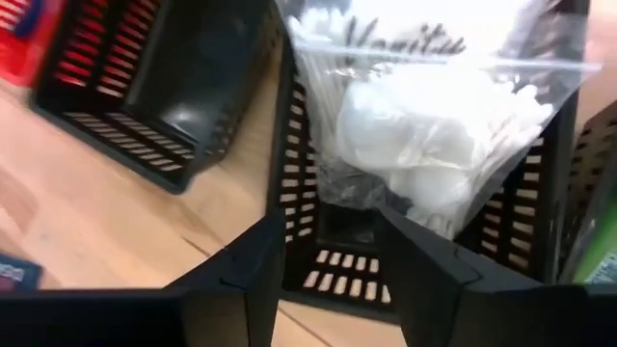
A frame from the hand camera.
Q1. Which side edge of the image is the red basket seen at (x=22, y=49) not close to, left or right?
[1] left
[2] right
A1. [2]

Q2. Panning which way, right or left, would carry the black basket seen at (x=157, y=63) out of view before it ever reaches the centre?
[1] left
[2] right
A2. [2]

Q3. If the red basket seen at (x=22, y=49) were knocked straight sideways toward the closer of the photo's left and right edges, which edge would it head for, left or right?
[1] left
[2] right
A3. [1]

